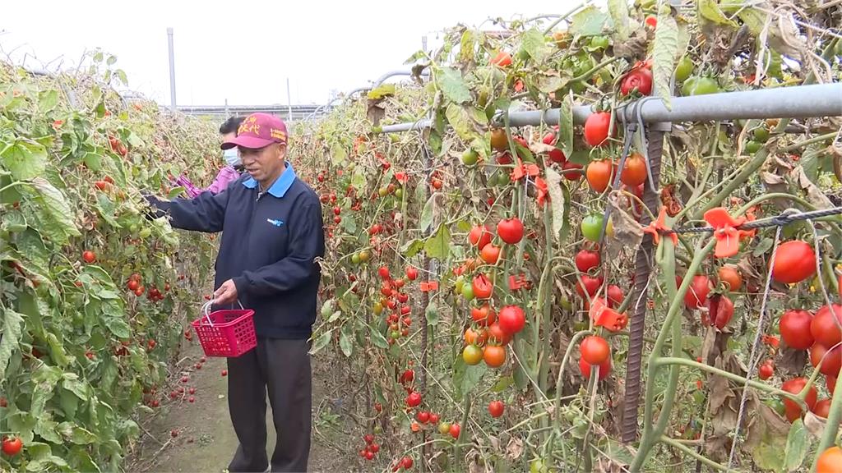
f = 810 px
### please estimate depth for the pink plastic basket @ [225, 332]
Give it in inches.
127.4

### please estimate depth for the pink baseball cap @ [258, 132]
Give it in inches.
137.2

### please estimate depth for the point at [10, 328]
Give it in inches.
85.5

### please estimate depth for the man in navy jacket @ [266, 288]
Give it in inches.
133.8

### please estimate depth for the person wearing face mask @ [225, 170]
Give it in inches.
192.7

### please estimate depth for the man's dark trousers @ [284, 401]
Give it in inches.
140.1

